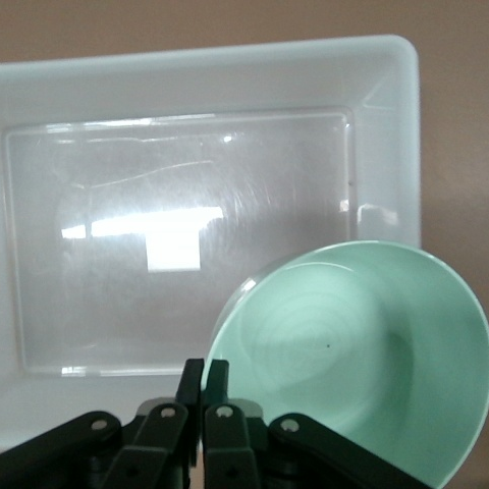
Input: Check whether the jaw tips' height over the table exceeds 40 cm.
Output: Nope.
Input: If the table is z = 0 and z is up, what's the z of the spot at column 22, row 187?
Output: 0 cm.
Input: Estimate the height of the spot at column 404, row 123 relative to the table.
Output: 9 cm.
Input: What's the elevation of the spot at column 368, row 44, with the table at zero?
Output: 10 cm.
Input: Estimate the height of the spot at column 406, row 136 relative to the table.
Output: 9 cm.
